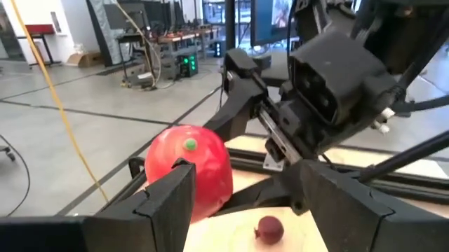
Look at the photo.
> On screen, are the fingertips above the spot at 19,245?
Yes.
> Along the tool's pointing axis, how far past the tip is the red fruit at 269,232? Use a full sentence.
The approach depth from the fingertips to the red fruit at 269,232 is about 214 millimetres.
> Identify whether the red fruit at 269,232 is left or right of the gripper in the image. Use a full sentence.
To line up with the red fruit at 269,232, the gripper must shift right.
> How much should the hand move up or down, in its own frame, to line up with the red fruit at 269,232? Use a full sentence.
For the arm to point straight at the red fruit at 269,232, its up/down shift in the tool frame is 251 millimetres down.
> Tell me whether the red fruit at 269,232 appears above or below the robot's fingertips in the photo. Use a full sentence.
The red fruit at 269,232 appears below the robot's fingertips in the photo.
